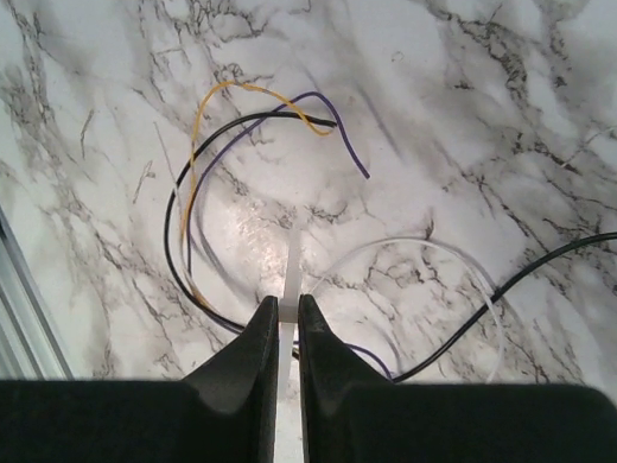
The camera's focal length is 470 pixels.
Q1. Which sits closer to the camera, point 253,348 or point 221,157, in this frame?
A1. point 253,348

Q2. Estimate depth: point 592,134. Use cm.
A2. 18.4

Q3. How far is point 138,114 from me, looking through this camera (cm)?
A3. 27.2

